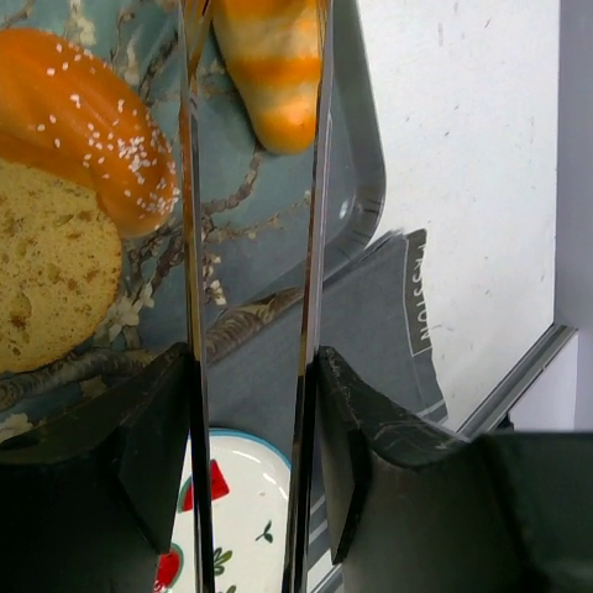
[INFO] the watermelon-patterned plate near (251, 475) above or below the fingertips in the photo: below
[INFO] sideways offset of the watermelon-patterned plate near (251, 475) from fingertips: 0.7 cm left
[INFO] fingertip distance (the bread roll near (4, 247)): 8.1 cm
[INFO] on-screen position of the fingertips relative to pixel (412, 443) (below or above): above
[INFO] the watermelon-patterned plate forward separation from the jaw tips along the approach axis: 2.7 cm
